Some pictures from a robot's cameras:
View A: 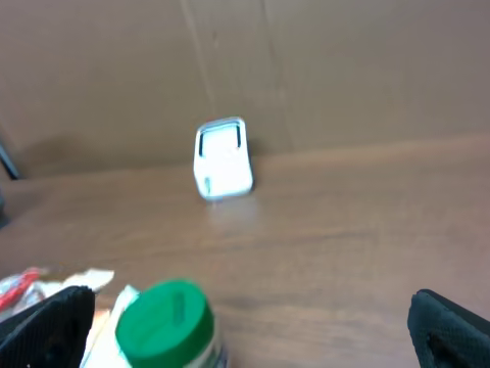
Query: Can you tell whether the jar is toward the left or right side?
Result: left
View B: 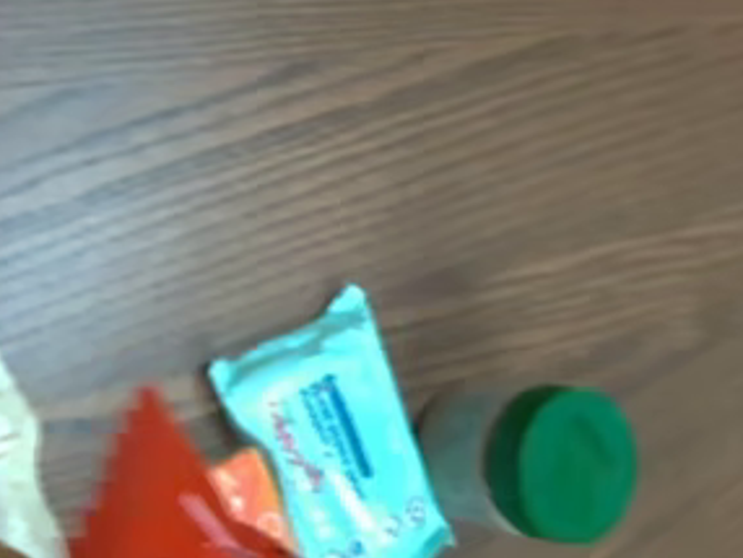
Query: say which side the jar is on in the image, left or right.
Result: right
